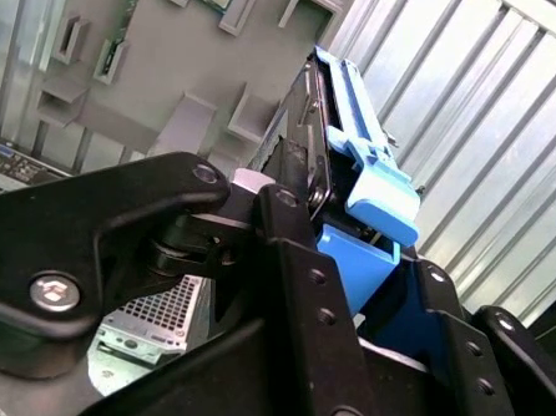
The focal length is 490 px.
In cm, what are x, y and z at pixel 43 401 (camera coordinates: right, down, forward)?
(-3.1, 2.6, 6.6)

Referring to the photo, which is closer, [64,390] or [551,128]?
[64,390]

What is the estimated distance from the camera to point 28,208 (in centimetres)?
7.9

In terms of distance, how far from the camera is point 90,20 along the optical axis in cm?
41.7

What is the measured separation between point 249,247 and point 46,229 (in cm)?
4.3

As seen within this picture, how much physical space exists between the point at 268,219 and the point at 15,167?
0.425 metres

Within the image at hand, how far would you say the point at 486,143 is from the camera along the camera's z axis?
465 millimetres

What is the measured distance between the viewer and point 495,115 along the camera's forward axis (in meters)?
0.452

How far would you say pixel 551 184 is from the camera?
0.482 metres

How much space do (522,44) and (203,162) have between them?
0.404 meters

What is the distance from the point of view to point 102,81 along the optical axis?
443 millimetres

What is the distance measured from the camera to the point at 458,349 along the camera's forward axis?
0.091 metres

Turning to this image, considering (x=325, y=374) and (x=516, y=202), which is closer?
(x=325, y=374)

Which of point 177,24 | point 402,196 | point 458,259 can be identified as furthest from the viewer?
point 458,259

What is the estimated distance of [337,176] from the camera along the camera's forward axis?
0.136 metres

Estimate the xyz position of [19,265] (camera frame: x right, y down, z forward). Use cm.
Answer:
(-3.6, 0.8, 6.9)

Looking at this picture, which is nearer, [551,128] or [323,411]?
[323,411]

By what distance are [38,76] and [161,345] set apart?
26.8cm

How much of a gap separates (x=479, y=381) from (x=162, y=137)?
0.949ft

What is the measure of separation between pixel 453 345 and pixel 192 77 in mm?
388

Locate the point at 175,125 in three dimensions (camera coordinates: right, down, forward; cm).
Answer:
(-7.6, -6.1, 37.2)

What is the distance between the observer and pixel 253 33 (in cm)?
41.7

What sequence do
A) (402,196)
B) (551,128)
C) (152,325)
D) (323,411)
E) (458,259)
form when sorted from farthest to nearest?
(458,259) → (551,128) → (152,325) → (402,196) → (323,411)
